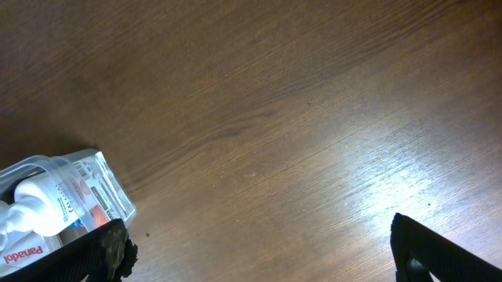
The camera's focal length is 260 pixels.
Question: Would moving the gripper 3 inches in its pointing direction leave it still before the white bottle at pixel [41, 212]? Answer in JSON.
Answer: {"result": true}

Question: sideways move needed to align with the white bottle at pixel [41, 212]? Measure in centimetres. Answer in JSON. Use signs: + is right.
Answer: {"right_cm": -20}

